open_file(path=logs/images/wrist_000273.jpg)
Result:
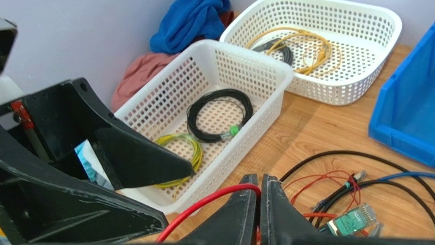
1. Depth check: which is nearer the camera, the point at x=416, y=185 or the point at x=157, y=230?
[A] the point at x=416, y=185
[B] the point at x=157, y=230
B
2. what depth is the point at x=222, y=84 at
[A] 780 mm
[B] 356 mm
A
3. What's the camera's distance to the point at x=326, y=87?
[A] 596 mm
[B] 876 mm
A
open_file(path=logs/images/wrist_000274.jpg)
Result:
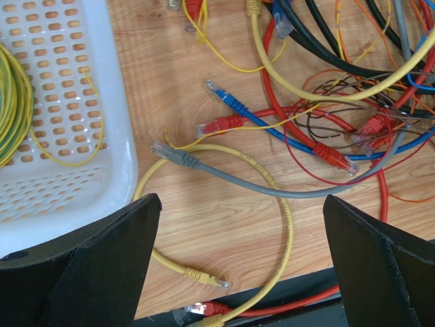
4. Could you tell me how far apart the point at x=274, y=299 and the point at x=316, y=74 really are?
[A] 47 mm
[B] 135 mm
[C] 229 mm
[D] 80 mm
C
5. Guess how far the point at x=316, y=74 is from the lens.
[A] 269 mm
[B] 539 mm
A
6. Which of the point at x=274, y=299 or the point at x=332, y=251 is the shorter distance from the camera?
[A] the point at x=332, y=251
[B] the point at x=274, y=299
A
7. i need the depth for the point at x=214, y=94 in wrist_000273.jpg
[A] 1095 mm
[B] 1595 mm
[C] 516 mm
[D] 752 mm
D
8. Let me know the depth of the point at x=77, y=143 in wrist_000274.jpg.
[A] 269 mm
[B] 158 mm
A
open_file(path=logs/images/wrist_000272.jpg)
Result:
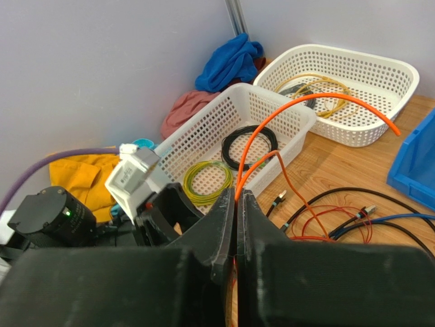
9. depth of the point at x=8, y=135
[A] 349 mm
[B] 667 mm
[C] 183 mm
B
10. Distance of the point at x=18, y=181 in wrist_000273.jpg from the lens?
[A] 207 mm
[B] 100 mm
A
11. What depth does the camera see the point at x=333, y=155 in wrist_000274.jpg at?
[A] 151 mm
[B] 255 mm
B
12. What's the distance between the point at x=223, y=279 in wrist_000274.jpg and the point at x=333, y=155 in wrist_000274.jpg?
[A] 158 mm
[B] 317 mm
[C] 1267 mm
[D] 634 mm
A
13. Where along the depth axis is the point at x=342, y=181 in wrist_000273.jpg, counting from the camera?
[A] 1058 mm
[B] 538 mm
B
